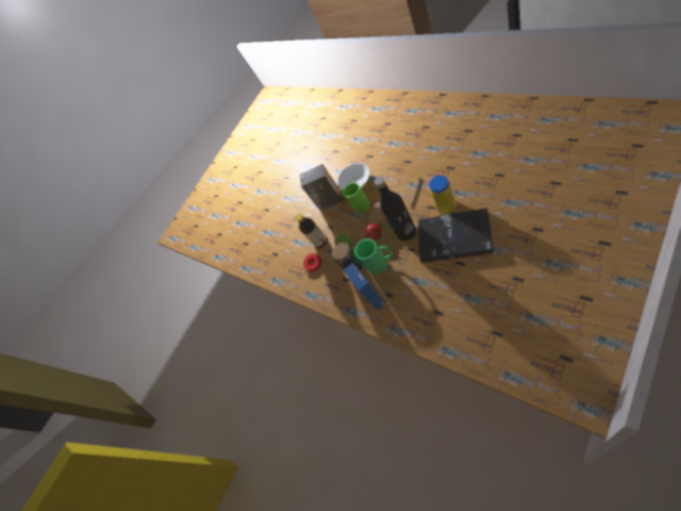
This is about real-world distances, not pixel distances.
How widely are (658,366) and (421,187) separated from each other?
1130 mm

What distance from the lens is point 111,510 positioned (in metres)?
1.487

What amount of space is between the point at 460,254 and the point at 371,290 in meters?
0.311

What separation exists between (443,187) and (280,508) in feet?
5.258

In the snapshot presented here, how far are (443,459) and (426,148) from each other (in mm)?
1275

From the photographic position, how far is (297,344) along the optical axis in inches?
87.79

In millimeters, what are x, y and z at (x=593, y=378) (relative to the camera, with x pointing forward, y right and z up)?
(1015, 633, -308)

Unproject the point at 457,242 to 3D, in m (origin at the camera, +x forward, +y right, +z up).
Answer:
(1.314, 0.378, 0.043)

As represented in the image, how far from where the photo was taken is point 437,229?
1.365 m

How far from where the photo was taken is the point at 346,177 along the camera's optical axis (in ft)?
5.474

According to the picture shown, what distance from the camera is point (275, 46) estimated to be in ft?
6.426

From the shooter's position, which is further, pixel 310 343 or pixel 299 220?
pixel 310 343

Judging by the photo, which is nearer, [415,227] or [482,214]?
[482,214]

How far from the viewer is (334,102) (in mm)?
1964

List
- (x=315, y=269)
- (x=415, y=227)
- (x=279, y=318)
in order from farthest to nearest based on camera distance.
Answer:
(x=279, y=318)
(x=315, y=269)
(x=415, y=227)

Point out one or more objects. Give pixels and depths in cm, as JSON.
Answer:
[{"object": "box", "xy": [320, 186], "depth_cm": 155.0}, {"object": "bowl", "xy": [353, 175], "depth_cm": 166.9}, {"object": "mug", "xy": [358, 199], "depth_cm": 150.2}, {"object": "bottle", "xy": [395, 212], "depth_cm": 128.3}]

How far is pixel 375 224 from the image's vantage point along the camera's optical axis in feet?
4.778

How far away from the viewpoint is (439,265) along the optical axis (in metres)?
1.330
